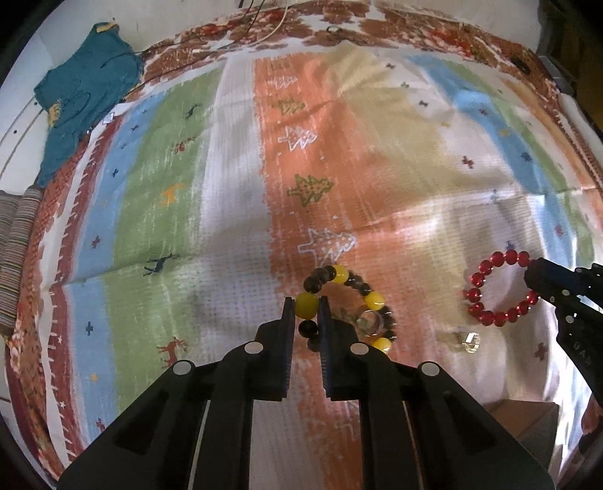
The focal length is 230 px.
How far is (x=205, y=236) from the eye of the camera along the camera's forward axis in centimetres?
18.8

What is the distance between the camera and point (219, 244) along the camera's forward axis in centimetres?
17.9

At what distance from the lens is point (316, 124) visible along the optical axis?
0.238 metres

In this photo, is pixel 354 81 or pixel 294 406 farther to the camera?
pixel 354 81

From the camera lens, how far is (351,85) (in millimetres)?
270

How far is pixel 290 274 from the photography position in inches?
6.74

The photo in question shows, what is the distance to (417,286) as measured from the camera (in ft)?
0.551

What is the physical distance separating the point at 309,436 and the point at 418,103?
388 mm

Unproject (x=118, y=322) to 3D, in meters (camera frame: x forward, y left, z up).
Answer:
(0.161, 0.181, -0.071)

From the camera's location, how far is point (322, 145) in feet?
0.736

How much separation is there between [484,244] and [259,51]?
0.514m

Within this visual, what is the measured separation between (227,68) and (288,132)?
0.260 meters

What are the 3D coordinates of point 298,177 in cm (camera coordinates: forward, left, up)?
(21.1, 0.7, 6.7)

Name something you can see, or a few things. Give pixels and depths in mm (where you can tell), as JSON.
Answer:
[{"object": "striped cloth", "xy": [234, 211], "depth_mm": 200}, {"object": "brown box", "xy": [528, 418]}, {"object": "silver ring", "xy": [371, 322]}, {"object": "teal garment", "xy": [83, 94]}]

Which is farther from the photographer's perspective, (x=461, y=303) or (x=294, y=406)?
(x=461, y=303)

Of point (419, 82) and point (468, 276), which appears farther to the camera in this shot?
point (419, 82)

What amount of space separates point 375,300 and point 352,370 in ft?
0.293

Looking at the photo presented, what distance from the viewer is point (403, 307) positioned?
0.163 meters
